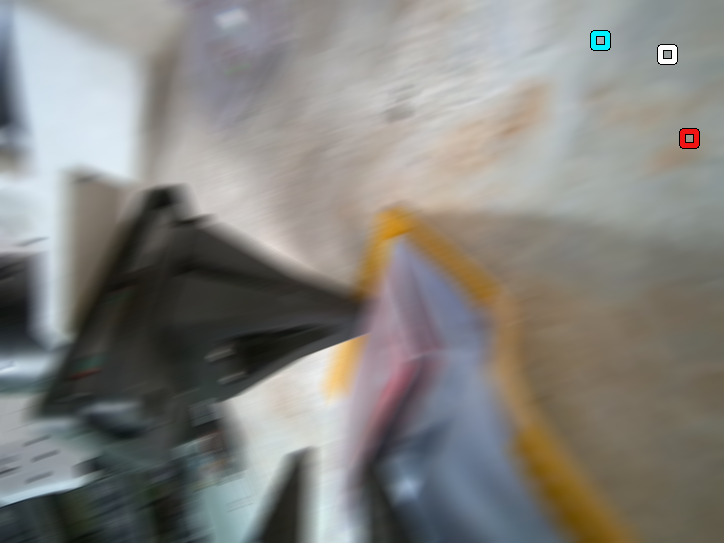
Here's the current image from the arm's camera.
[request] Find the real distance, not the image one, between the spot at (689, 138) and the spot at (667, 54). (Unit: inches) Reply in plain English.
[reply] The distance of the spot at (689, 138) from the spot at (667, 54) is about 0.7 inches.
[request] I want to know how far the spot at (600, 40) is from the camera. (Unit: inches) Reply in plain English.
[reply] The spot at (600, 40) is at a depth of 3.1 inches.
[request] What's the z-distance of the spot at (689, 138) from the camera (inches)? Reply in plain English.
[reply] By my estimate, the spot at (689, 138) is 2.8 inches from the camera.
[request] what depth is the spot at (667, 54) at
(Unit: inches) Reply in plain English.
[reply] The depth of the spot at (667, 54) is 2.9 inches.
